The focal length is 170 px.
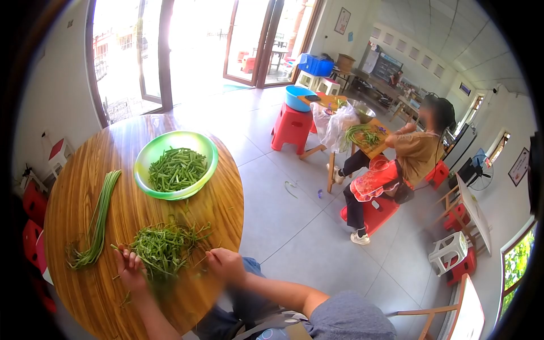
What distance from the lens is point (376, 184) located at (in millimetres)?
1037

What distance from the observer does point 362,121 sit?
1.237 m

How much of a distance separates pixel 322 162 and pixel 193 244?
1.660m

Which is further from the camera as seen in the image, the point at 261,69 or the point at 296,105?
the point at 261,69

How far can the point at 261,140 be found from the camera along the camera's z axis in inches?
79.50

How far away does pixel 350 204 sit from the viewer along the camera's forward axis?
127.4cm

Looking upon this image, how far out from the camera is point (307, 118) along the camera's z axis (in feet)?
5.398

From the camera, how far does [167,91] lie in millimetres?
1534

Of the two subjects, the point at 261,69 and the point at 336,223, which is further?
the point at 261,69

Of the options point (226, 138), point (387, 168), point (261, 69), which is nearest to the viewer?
point (387, 168)

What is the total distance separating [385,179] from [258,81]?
8.485ft

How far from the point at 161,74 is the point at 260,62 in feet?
5.276

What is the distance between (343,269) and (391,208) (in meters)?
0.602

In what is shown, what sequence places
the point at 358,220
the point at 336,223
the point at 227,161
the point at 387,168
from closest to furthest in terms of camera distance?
the point at 227,161
the point at 387,168
the point at 358,220
the point at 336,223

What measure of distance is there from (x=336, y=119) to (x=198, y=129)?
5.785 feet

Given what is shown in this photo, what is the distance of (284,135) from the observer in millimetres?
1701

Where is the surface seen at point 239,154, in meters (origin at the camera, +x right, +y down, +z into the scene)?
(-0.376, -0.214, 1.742)

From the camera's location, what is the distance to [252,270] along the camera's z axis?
58.3cm

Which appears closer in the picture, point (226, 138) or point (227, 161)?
point (227, 161)

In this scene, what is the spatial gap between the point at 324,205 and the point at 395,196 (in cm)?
67.3

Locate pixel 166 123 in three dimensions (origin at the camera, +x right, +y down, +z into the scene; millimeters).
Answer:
(-543, -257, 703)

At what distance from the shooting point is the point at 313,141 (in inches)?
79.39

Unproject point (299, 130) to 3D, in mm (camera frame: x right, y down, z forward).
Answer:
(228, -447, 1706)
